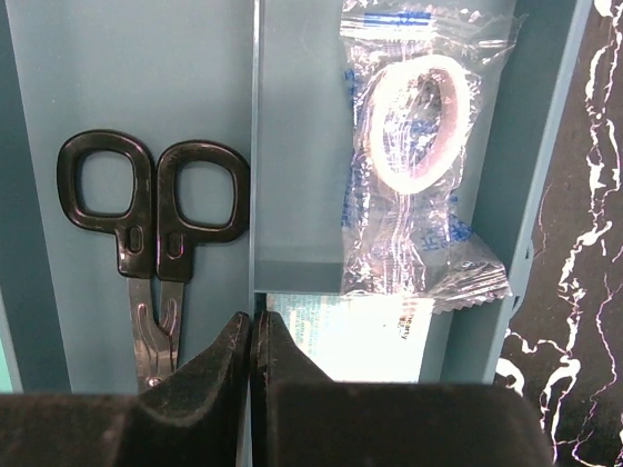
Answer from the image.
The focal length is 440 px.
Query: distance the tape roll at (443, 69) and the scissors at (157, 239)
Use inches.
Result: 3.9 inches
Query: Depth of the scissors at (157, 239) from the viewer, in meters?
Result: 0.145 meters
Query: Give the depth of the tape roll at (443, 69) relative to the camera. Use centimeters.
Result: 11.7 centimeters
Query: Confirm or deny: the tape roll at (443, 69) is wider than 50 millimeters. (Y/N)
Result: N
